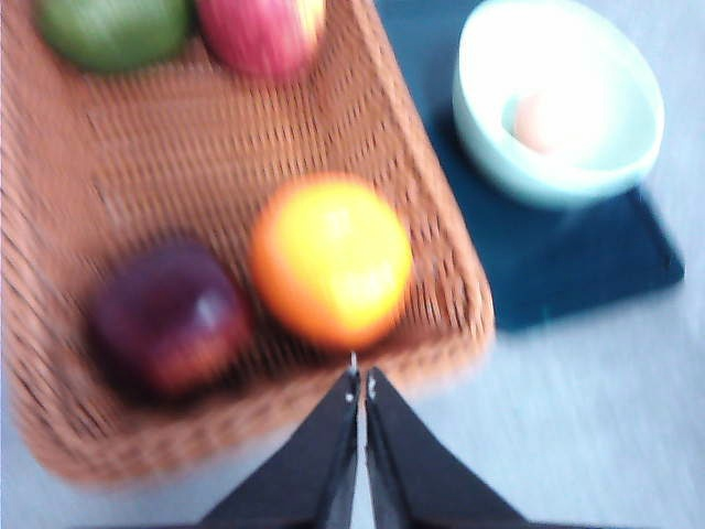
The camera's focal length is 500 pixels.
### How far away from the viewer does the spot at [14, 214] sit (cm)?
19.7 centimeters

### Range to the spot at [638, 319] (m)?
0.331 meters

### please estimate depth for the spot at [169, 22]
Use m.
0.269 meters

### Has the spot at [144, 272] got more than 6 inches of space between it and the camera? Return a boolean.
true

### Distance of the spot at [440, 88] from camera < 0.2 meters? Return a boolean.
false

